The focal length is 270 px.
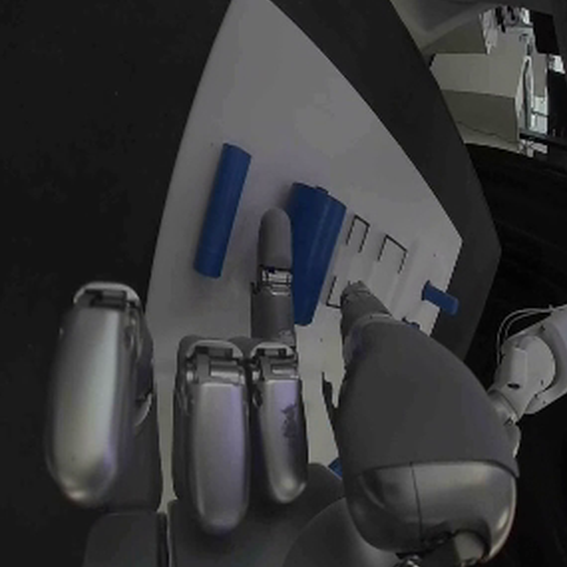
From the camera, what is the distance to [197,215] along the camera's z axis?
129 millimetres

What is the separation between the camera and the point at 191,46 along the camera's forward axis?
107 millimetres

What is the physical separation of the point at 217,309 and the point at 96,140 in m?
0.093

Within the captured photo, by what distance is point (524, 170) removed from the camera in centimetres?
98.6

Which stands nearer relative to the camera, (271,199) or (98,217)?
(98,217)

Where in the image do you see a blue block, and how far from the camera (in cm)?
(321, 223), 13.7 cm

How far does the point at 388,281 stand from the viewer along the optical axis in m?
0.240

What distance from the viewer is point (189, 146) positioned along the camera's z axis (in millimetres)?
118

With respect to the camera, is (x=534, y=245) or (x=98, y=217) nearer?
(x=98, y=217)

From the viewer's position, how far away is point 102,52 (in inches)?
3.40

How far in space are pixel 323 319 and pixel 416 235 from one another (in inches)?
5.15

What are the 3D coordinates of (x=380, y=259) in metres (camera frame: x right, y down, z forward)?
(0.084, -0.017, 0.224)

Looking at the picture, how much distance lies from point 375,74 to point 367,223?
0.092 m

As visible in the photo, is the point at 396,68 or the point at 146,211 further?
the point at 396,68

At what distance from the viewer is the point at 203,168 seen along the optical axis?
12.4cm

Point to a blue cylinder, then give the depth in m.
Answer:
[221, 209], 0.126 m

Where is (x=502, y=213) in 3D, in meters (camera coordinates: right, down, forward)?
(1.100, -0.309, 1.071)

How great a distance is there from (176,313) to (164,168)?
0.059m

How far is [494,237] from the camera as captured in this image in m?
0.473
